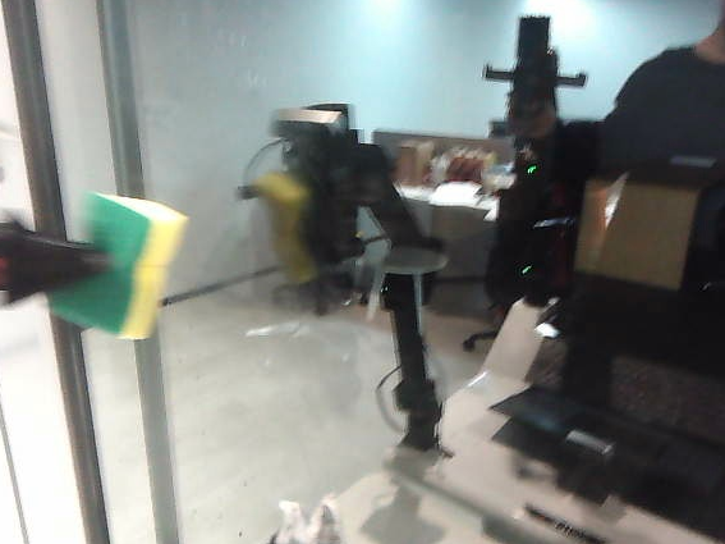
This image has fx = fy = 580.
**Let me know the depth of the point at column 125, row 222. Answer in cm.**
44.7 centimetres

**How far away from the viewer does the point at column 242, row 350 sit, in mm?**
3406 millimetres

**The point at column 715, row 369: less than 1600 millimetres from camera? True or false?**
true

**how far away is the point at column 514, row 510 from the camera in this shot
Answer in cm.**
101.5 centimetres

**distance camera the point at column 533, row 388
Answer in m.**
1.343 metres

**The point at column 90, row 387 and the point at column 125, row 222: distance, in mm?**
339 millimetres

